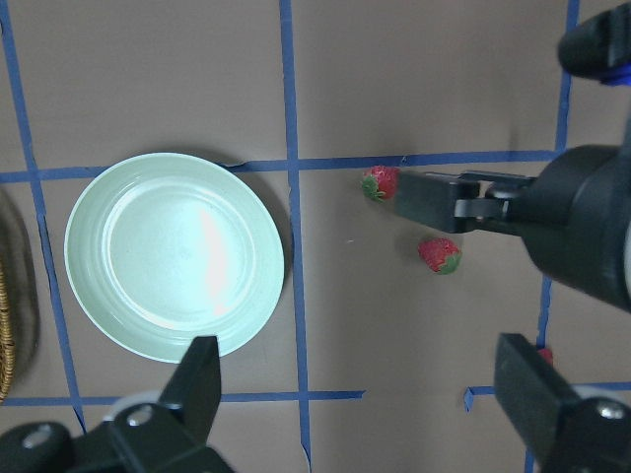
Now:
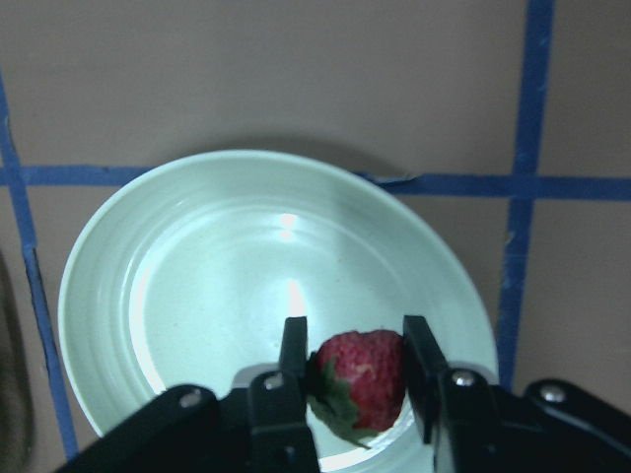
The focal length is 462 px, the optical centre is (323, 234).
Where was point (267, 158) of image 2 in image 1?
[170, 156]
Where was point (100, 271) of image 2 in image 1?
[85, 222]
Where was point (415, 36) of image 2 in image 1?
[236, 100]
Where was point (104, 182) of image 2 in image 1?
[86, 175]
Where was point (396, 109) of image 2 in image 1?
[231, 132]
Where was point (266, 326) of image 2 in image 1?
[177, 247]
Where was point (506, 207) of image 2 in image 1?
[286, 175]
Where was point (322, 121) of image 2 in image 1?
[197, 139]
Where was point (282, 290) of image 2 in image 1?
[184, 226]
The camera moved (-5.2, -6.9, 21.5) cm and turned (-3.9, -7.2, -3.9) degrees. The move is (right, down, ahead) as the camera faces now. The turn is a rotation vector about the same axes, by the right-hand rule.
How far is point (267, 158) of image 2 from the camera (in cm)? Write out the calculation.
In image 1: (170, 156)
Lens distortion: small
Without the rotation = (170, 156) rotated by (3.9, 7.2, 3.9) degrees = (237, 118)
Shift in y = 118 - 158 = -40 px
Pixels from centre = 118 - 234 = -116 px
Depth = (focal length * move down - pixels from centre * move ahead) / shift = (462 * (-6.9) - (-116) * 21.5) / (-40) = (-3187.8 - (-2494)) / (-40) = -693.8 / (-40) = 17.3 cm
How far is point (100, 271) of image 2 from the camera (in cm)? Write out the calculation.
In image 1: (85, 222)
Lens distortion: small
Without the rotation = (85, 222) rotated by (3.9, 7.2, 3.9) degrees = (156, 178)
Shift in y = 178 - 271 = -93 px
Pixels from centre = 178 - 234 = -56 px
Depth = (focal length * move down - pixels from centre * move ahead) / shift = (462 * (-6.9) - (-56) * 21.5) / (-93) = (-3187.8 - (-1204)) / (-93) = -1983.8 / (-93) = 21.3 cm
